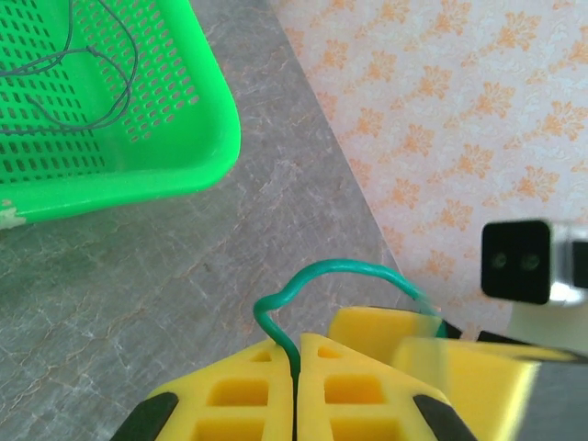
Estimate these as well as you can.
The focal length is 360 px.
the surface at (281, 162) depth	444 millimetres
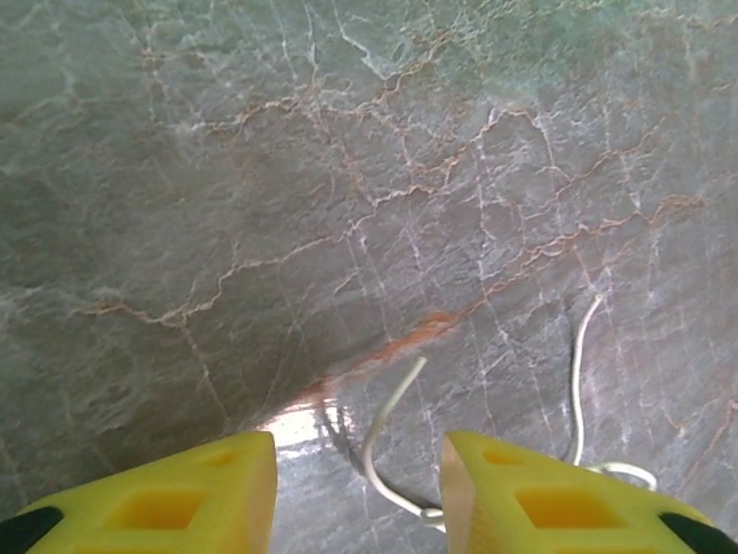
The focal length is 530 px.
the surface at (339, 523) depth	115 millimetres
